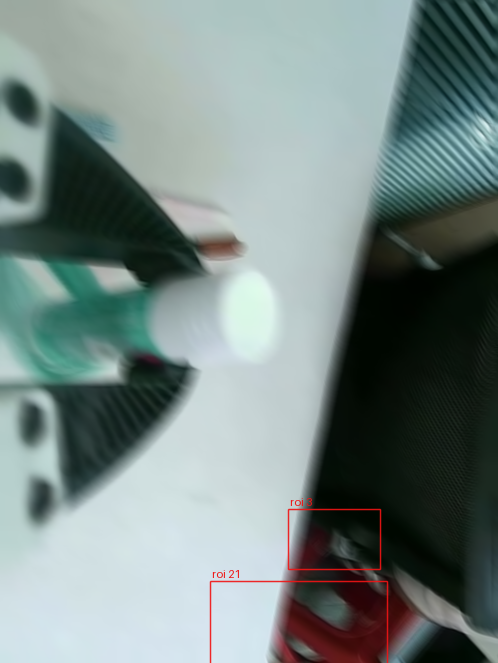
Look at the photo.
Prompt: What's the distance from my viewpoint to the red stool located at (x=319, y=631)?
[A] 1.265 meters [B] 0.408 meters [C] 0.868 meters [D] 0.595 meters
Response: A

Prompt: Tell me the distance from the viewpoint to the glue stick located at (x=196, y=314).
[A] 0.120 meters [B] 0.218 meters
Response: A

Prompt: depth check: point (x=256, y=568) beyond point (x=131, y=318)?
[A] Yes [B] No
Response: A

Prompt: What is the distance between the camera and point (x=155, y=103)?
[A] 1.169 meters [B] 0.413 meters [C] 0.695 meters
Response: B

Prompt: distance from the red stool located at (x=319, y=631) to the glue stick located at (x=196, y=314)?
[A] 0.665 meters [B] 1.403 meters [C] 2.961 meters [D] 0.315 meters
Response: B

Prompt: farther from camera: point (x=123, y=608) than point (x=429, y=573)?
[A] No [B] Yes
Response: A

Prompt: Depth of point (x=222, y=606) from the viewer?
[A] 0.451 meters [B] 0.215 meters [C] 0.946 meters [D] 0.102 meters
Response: A

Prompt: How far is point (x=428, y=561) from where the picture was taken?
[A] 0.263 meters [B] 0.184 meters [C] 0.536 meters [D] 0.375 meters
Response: C

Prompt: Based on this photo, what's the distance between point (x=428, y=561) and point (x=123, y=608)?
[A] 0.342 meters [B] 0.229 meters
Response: A

